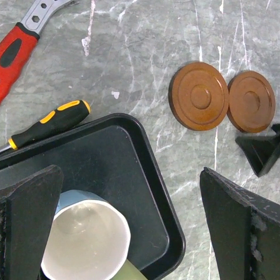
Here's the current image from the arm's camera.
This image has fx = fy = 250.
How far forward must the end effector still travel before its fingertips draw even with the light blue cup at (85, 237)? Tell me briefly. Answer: Roughly 2.1 cm.
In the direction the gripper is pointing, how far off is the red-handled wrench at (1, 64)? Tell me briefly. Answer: Something like 17.2 cm.
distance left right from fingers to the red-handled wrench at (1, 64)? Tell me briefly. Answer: It's 15.8 cm left.
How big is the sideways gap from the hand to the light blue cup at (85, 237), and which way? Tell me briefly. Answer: From here, 5.9 cm left.
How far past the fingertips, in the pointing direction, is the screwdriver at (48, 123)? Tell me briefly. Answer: 12.5 cm forward.
